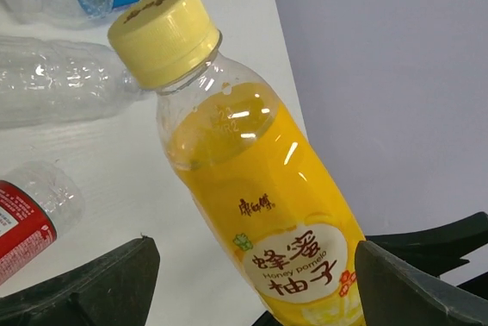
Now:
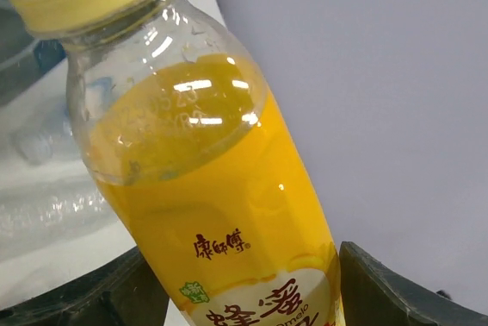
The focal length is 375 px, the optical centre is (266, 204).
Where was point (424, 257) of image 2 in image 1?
[442, 208]
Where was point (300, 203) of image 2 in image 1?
moved
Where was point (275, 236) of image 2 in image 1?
moved
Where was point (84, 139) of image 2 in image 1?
moved
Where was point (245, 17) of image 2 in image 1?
out of view
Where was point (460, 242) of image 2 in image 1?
[485, 196]
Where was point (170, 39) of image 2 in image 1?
moved
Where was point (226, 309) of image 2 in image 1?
moved
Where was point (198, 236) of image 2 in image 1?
moved
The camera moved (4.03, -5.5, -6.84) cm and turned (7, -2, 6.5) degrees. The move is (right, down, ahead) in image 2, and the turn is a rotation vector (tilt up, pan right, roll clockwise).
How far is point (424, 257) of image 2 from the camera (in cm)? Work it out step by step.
Match in image 1: (442, 208)
Lens distortion: small
Corrected for the turn = (442, 208) rotated by (-7, 2, -6.5) degrees = (461, 233)
Parallax in x = 461 - 424 = 37 px
Pixels from centre = 461 - 266 = 195 px
Depth = (focal length * move right - pixels from centre * move ahead) / parallax = (375 * 4.03 - 195 * (-6.84)) / 37 = (1511.25 - (-1333.8)) / 37 = 2845.05 / 37 = 76.9 cm
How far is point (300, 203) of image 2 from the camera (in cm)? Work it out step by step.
Match in image 1: it moved, so can't triangulate
Estimated depth ≈ 10.5 cm
